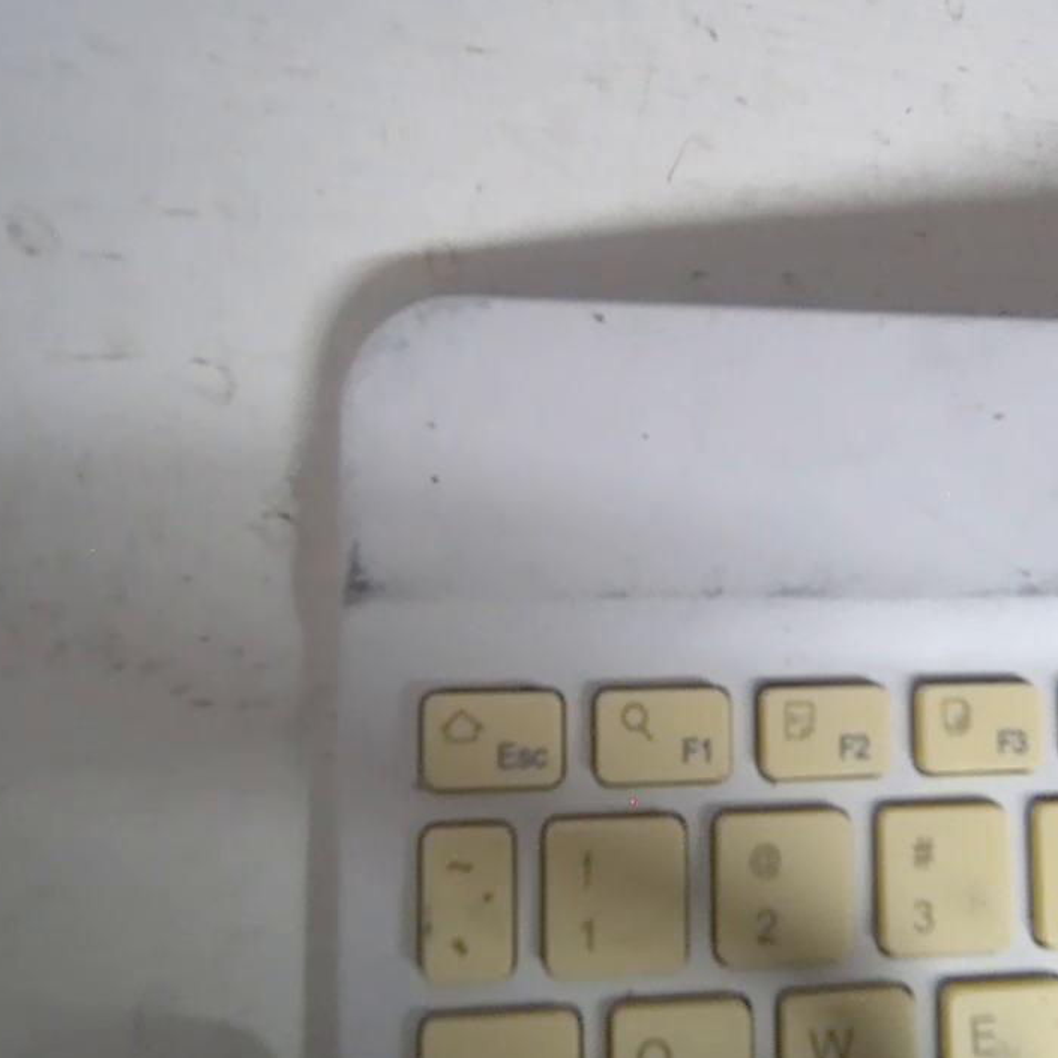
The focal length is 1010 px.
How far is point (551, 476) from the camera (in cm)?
9.2
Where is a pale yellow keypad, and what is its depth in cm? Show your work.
Position in the image: (974, 719)
Edges: (913, 727), (1042, 727)
Apparent span = 1042 - 913 = 129 px
Actual span ~ 1.3 cm
Depth = focal length * actual span / apparent span = 1010 * 1.3 / 129 = 10.2 cm
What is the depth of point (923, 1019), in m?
0.093
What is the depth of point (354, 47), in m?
0.102
